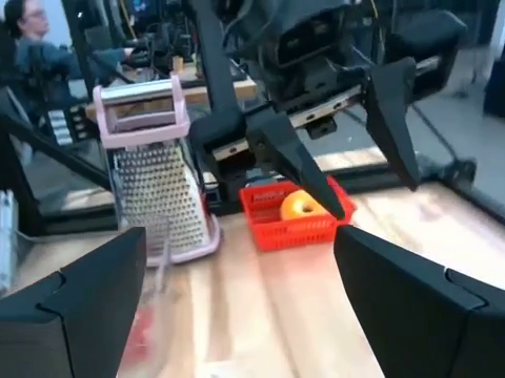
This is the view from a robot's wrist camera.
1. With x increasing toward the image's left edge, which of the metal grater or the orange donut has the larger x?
the metal grater
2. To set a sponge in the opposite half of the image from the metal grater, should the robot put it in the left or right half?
right
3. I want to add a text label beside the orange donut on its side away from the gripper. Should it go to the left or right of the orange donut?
right
